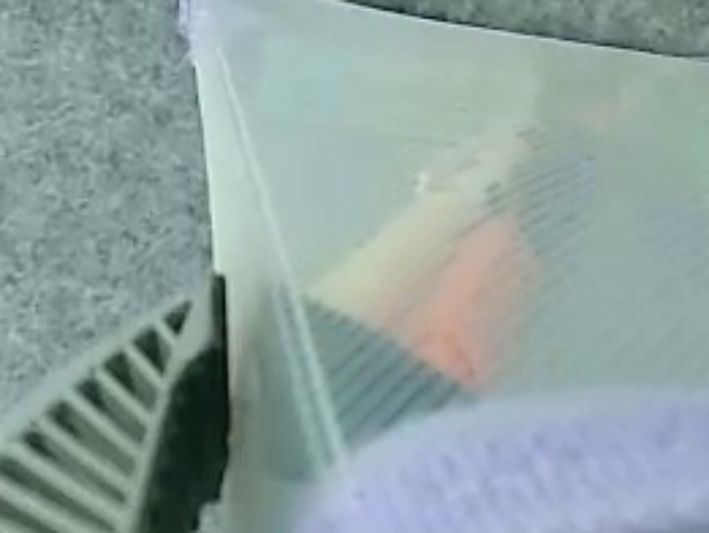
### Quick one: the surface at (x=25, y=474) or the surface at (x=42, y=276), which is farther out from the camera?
surface at (x=42, y=276)

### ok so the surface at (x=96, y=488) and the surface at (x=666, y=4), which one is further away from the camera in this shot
surface at (x=666, y=4)

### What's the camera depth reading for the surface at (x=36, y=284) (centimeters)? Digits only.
27.4

